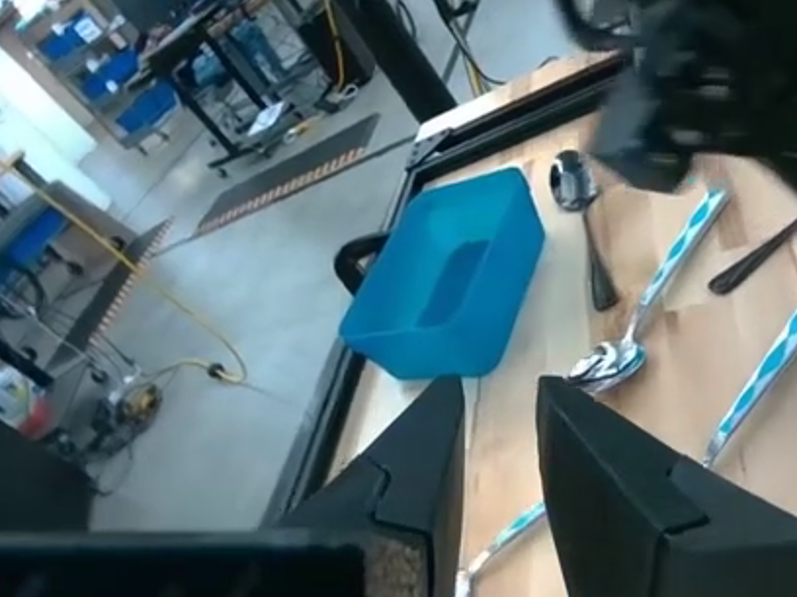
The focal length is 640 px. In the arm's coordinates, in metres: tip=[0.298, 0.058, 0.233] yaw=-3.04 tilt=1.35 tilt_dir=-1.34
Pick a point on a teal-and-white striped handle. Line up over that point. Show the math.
Teal-and-white striped handle: at (501, 545)
Where the gripper would land: below the picture
Offset right in the picture ≈ -0.107 m
Offset up in the picture ≈ 0.139 m
Picture right, in the arm's axes = (cos(yaw), sin(yaw)) = (cos(-3.04), sin(-3.04)) = (-0.995, -0.101)
Picture up, in the arm's axes = (-sin(yaw), cos(yaw)) = (0.101, -0.995)
Move = offset right × picture right + offset up × picture up = -0.107 × (-0.995, -0.101) + 0.139 × (0.101, -0.995) = (0.121, -0.127) m
Goal = tip + move = (0.298, 0.058) + (0.121, -0.127) = (0.419, -0.069) m
Distance to move = √(0.121² + (-0.127)²) = 0.175 m
Lined up already (within 0.02 m)? 0.175 ≥ 0.02, so no
